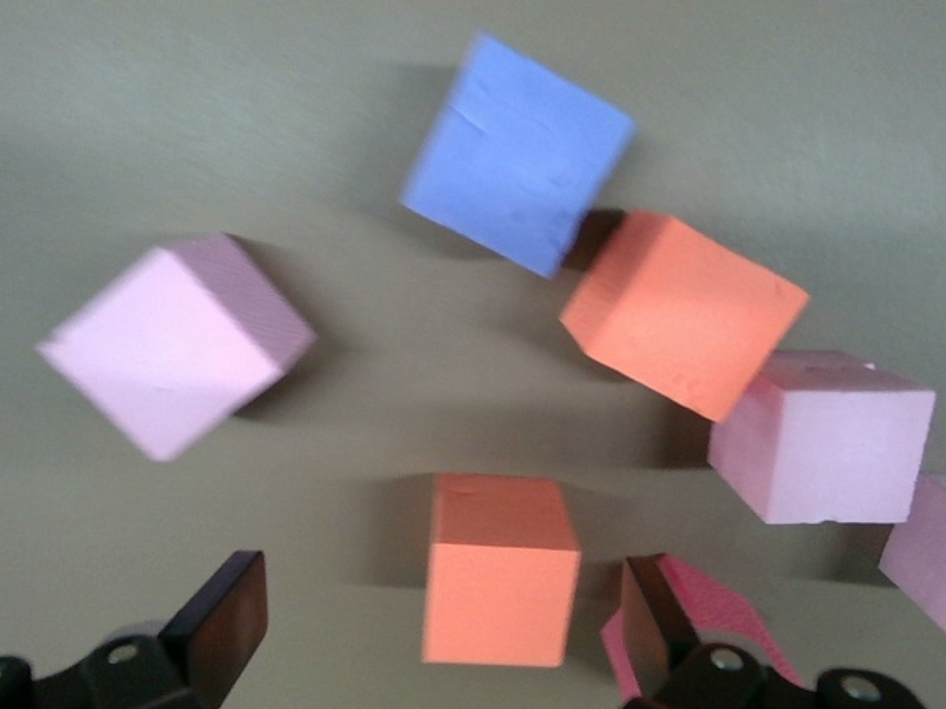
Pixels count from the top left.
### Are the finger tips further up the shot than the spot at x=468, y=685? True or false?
True.

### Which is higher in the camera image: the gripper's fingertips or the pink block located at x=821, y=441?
In the camera image, the pink block located at x=821, y=441 appears higher than the gripper's fingertips.

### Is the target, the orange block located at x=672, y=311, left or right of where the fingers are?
Relative to my fingers, the orange block located at x=672, y=311 is on my right.

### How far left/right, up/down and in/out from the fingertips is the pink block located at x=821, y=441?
The end effector reaches the pink block located at x=821, y=441 with its fingertips after moving 5.8 inches right, 0.8 inches up and 3.2 inches forward.

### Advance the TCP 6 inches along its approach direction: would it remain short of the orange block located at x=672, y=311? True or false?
false

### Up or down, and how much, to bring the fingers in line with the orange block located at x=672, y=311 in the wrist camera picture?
In the end effector's frame, the orange block located at x=672, y=311's up/down displacement from the approach line is 2.9 inches up.

